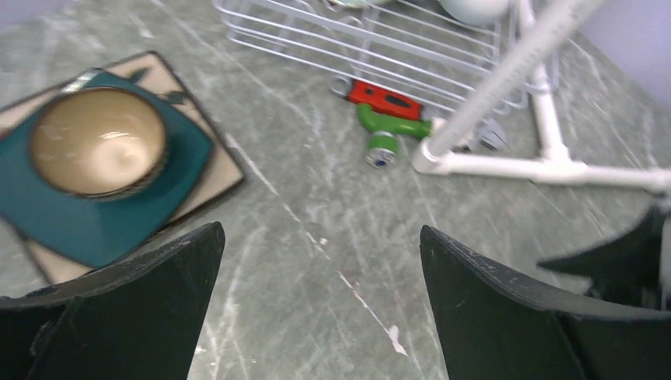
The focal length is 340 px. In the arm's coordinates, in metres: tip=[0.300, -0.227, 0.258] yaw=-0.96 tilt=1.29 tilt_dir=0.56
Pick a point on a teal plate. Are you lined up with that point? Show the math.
Teal plate: pixel (89, 229)
Spot straight below the gripper: (291, 293)
Offset right in the picture ≈ -0.199 m
Offset up in the picture ≈ 0.048 m
Picture right, in the arm's axes = (cos(yaw), sin(yaw)) = (cos(-0.96), sin(-0.96)) = (0.574, -0.819)
Picture up, in the arm's axes = (-sin(yaw), cos(yaw)) = (0.819, 0.574)
Move = offset right · picture right + offset up · picture up = -0.199 · (0.574, -0.819) + 0.048 · (0.819, 0.574) = (-0.075, 0.191) m
New position = tip + move = (0.300, -0.227) + (-0.075, 0.191) = (0.225, -0.036) m
Length of the move = √((-0.075)² + 0.191²) = 0.205 m
Lined up (within 0.02 m)? 0.205 ≥ 0.02, so no
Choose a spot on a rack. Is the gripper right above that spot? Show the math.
Rack: pixel (406, 65)
Spot straight below the gripper: (291, 293)
Offset right in the picture ≈ 0.141 m
Offset up in the picture ≈ 0.313 m
Picture right, in the arm's axes = (cos(yaw), sin(yaw)) = (cos(-0.96), sin(-0.96)) = (0.574, -0.819)
Picture up, in the arm's axes = (-sin(yaw), cos(yaw)) = (0.819, 0.574)
Move = offset right · picture right + offset up · picture up = 0.141 · (0.574, -0.819) + 0.313 · (0.819, 0.574) = (0.337, 0.064) m
New position = tip + move = (0.300, -0.227) + (0.337, 0.064) = (0.637, -0.163) m
Length of the move = √(0.337² + 0.064²) = 0.343 m
Lined up (within 0.02 m)? 0.343 ≥ 0.02, so no
